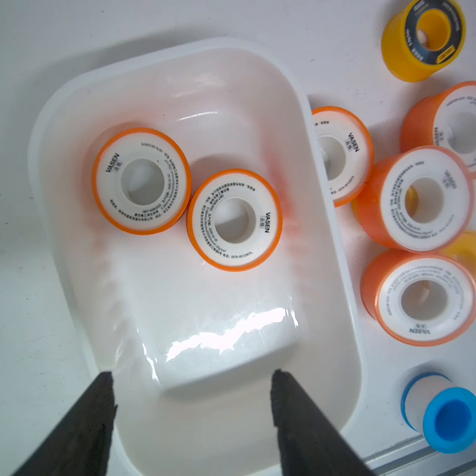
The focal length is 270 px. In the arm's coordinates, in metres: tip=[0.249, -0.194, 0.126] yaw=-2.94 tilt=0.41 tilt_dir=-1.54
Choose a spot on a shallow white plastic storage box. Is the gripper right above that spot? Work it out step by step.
Shallow white plastic storage box: pixel (196, 313)
Going straight down, the gripper lands at: (191, 290)
Gap right in the image ≈ 0.004 m
Gap up in the image ≈ -0.018 m
Image right, in the arm's axes = (cos(yaw), sin(yaw)) = (cos(-2.94), sin(-2.94)) = (-0.980, -0.200)
Image up, in the arm's axes = (-sin(yaw), cos(yaw)) = (0.200, -0.980)
Move = gap right * image right + gap up * image up = 0.004 * (-0.980, -0.200) + (-0.018) * (0.200, -0.980) = (-0.008, 0.017) m
Target = tip + move = (0.249, -0.194) + (-0.008, 0.017) = (0.241, -0.177) m
Length of the move = sqrt((-0.008)^2 + 0.017^2) = 0.019 m
Lined up (within 0.02 m)? 0.019 < 0.02, so yes
